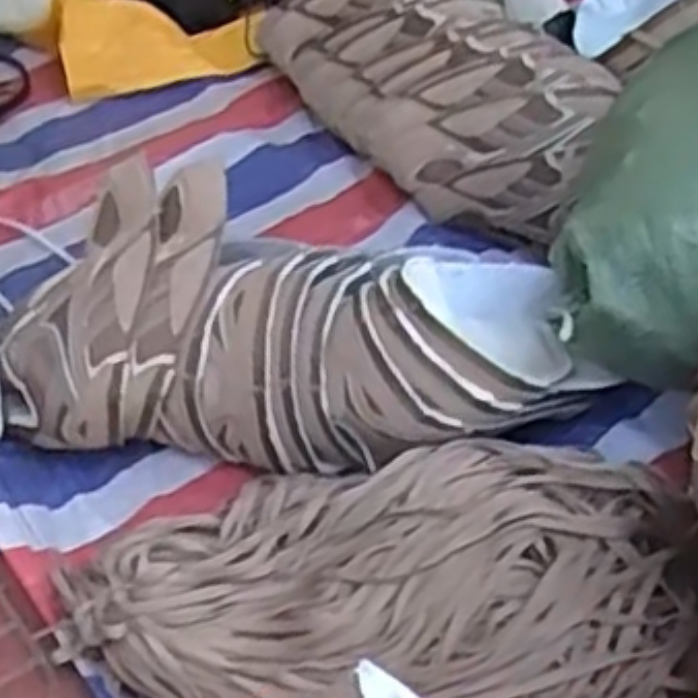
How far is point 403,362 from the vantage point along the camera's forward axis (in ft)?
3.20

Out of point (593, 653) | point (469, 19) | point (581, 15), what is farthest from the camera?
point (581, 15)

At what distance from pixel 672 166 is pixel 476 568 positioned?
0.36m

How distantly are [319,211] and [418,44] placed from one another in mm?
211

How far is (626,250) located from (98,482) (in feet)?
1.59

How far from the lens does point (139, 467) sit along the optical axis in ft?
3.53

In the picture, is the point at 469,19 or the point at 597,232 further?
the point at 469,19

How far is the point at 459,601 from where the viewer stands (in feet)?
2.81

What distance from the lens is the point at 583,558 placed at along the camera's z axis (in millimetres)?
859

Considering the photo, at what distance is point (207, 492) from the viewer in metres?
1.04

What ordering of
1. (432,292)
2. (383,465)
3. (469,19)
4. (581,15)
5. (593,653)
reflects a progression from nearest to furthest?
(593,653), (383,465), (432,292), (469,19), (581,15)

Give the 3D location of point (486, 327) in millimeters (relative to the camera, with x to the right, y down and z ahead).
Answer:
(122, -19, 1099)

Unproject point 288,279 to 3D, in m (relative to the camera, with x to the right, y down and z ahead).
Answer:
(-0.050, -0.057, 1.036)

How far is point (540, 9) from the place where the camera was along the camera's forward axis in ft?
5.47

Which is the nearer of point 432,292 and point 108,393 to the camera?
point 108,393

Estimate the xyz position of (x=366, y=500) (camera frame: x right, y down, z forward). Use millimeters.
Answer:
(13, 115, 936)

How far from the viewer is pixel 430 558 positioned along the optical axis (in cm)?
88.0

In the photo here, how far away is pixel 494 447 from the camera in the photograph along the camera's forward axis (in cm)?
94.4

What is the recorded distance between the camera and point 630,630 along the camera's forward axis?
2.749 feet

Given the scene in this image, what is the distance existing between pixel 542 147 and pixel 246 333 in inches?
15.23

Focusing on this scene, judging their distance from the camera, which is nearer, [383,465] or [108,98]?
[383,465]

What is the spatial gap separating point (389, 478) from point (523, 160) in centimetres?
42.6

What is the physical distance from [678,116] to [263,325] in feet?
1.22
